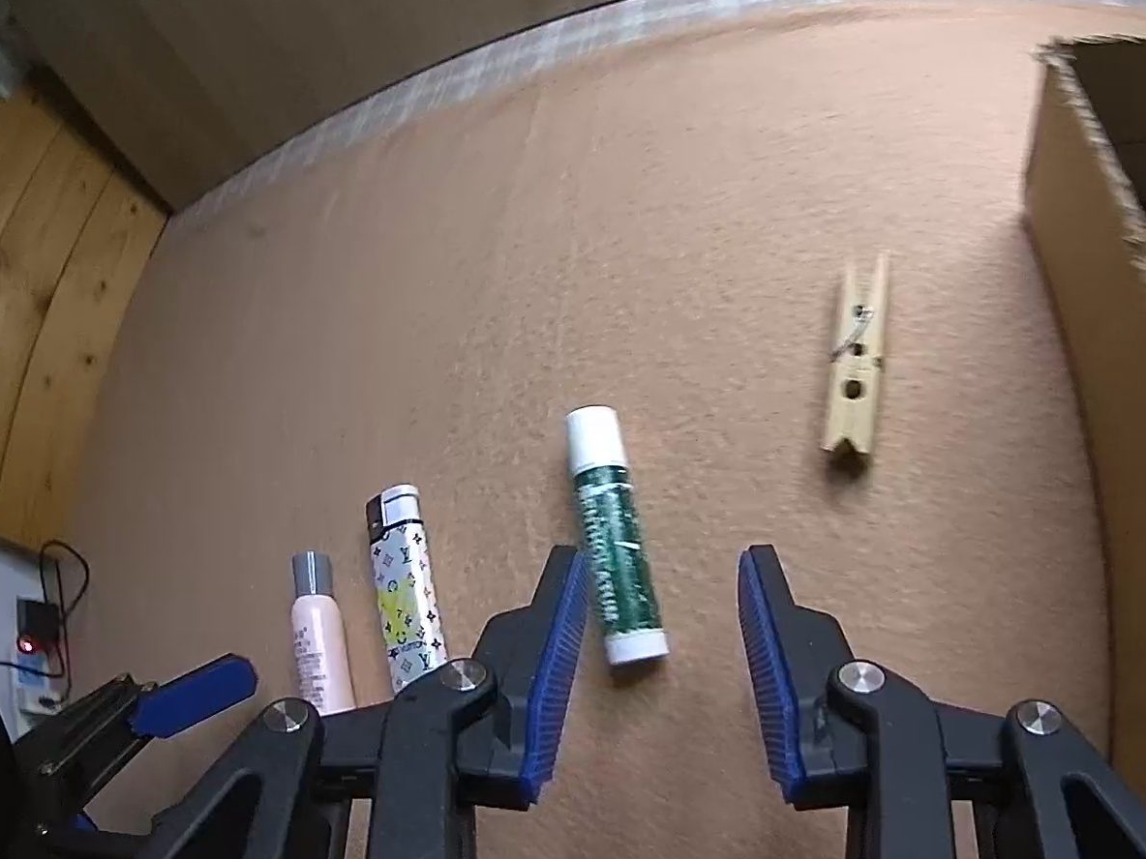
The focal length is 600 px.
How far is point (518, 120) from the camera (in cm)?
24.5
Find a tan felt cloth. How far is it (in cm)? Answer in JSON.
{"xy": [559, 201], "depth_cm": 21.5}
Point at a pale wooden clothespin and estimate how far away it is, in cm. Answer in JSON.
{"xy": [857, 355], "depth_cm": 14.7}
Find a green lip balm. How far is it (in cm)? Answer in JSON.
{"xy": [616, 535], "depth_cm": 14.7}
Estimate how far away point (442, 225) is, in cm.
23.6
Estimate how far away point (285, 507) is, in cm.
21.5
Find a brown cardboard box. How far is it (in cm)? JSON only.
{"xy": [1108, 279], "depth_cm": 9.7}
